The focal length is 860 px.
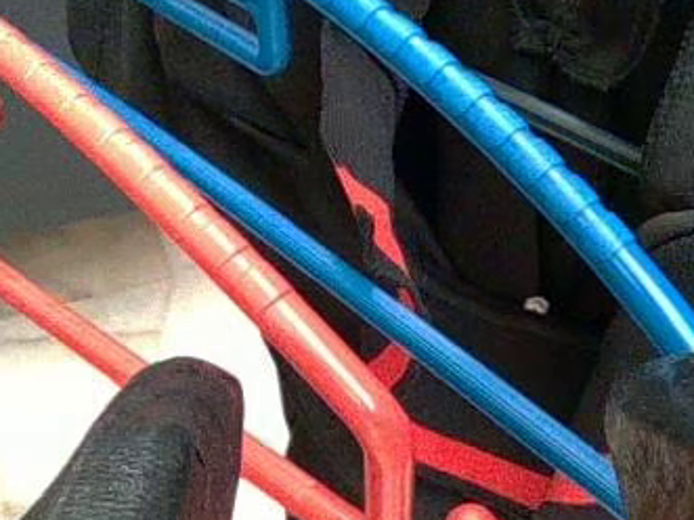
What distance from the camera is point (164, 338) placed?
94.8 centimetres

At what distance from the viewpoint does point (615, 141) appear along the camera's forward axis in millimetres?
211

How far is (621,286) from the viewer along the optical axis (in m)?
0.152

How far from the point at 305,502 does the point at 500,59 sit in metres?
0.124

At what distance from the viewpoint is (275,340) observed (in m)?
0.149

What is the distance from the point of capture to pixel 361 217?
0.229 meters

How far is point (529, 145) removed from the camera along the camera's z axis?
158 mm

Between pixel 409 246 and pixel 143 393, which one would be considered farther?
pixel 409 246

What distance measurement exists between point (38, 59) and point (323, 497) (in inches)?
4.19

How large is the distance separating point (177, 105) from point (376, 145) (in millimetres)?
122

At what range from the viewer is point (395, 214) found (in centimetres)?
23.2

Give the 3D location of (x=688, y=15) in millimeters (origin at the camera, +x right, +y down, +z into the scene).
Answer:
(78, -56, 198)

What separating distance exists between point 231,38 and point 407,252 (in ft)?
0.240

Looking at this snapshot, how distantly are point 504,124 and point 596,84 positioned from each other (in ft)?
0.214

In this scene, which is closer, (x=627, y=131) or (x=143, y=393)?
(x=143, y=393)

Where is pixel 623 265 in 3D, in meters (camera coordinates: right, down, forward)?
(0.049, 0.001, 0.151)

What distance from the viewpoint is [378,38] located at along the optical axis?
6.78 inches

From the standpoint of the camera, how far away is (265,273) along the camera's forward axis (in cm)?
14.9

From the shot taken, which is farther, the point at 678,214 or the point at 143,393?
the point at 678,214

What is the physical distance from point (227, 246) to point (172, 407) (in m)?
0.071

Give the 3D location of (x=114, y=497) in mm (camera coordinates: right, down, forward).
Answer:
(-18, 19, 65)
